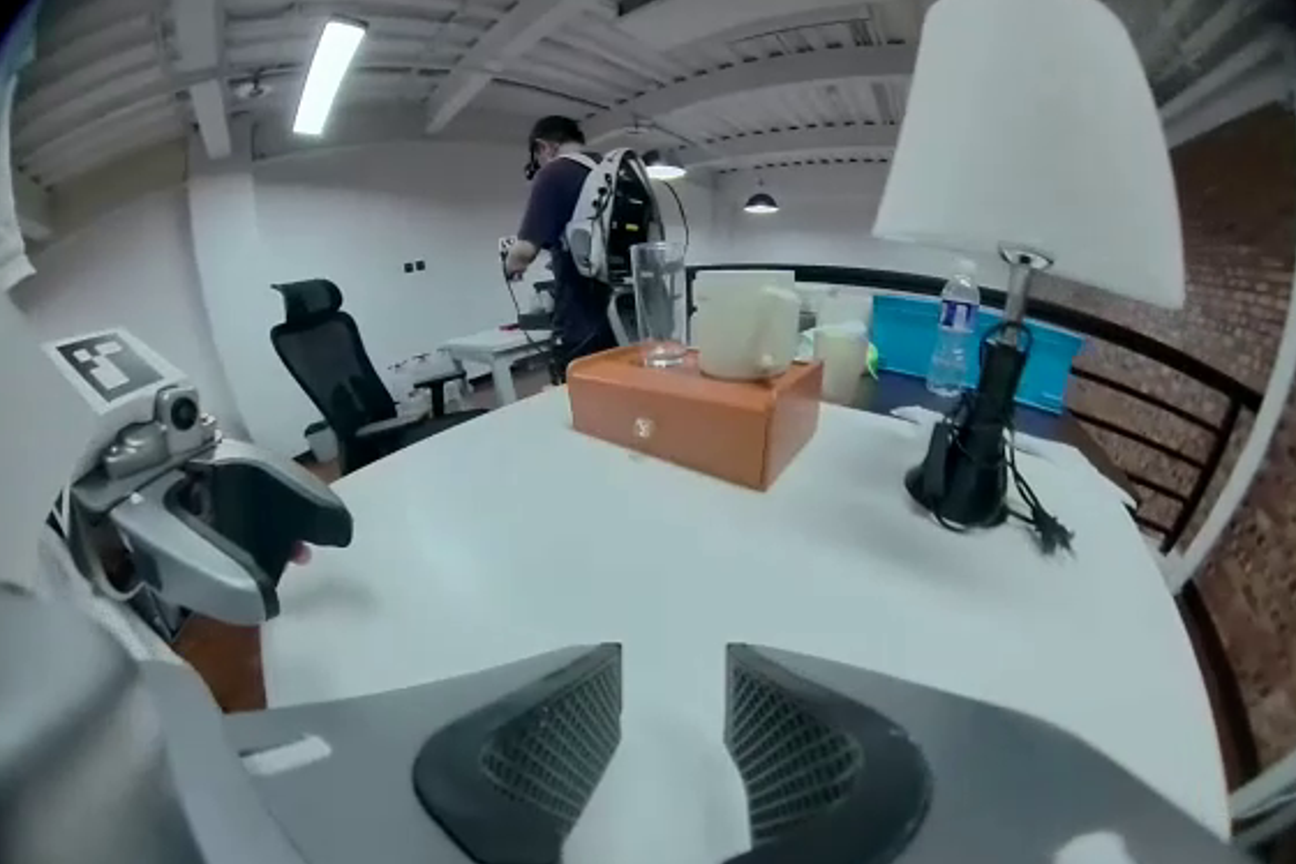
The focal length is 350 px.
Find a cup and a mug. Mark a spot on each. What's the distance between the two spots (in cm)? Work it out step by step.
Cup: at (657, 264), depth ≈ 32.4 cm
Mug: at (749, 326), depth ≈ 28.1 cm
Difference in the image plane ≈ 11.9 cm
Depth difference = 32.4 - 28.1 = 4.3 cm
Distance = sqrt(difference in the image plane^2 + depth difference^2) = sqrt(11.9^2 + 4.3^2) = 12.7 cm
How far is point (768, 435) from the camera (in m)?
0.261
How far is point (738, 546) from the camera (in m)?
0.234
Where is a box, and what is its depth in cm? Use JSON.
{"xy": [740, 433], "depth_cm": 27.2}
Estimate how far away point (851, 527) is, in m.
0.243
